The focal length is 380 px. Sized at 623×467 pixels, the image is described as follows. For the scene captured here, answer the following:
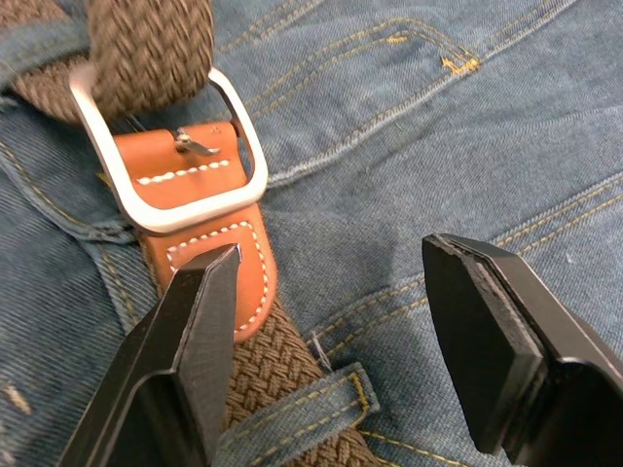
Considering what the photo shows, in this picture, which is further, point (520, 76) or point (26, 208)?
point (520, 76)

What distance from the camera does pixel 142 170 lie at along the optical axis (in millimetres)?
101

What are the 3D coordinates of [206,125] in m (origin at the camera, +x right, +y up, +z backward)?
(-0.031, 0.029, -0.111)

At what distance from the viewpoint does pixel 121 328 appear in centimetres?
10.6

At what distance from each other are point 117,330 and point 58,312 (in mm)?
16

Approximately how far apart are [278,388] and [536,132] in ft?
0.485

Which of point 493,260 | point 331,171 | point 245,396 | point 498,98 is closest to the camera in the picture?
point 493,260

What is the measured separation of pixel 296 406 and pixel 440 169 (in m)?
0.100

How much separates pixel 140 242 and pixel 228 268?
0.096 feet

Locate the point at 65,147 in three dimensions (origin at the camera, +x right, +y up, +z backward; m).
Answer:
(-0.077, 0.025, -0.119)

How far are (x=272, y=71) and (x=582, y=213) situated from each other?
13.6 centimetres

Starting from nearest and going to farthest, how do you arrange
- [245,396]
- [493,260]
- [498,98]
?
[493,260], [245,396], [498,98]

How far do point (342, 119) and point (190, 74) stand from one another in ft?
0.208

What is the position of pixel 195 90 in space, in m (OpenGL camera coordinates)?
(-0.035, 0.041, -0.115)

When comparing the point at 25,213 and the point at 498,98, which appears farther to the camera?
the point at 498,98

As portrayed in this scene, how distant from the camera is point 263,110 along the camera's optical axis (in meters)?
0.150

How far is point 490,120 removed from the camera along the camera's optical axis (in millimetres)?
165

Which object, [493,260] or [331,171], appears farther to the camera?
[331,171]

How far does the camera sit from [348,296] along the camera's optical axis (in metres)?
0.123

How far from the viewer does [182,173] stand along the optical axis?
0.106 metres

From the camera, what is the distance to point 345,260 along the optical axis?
0.420 feet

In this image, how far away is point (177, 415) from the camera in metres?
0.063

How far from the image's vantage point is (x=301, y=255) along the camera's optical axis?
0.127 m
